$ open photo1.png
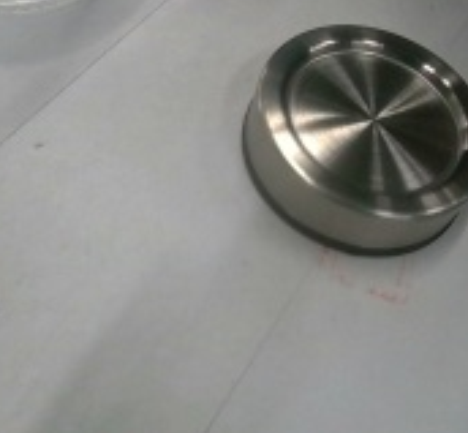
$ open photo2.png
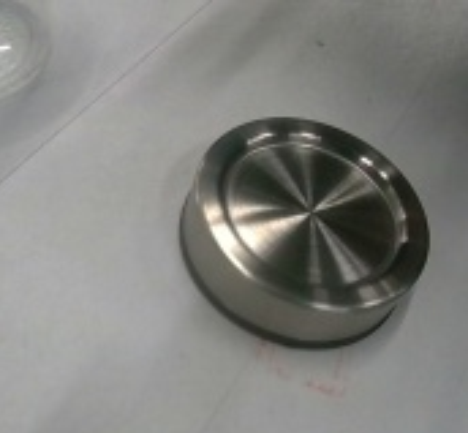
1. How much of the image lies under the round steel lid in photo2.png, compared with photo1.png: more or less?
less
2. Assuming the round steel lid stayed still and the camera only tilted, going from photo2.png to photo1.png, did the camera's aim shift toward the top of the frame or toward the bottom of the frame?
toward the bottom of the frame
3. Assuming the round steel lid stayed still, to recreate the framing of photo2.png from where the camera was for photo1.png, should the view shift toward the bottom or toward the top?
toward the top
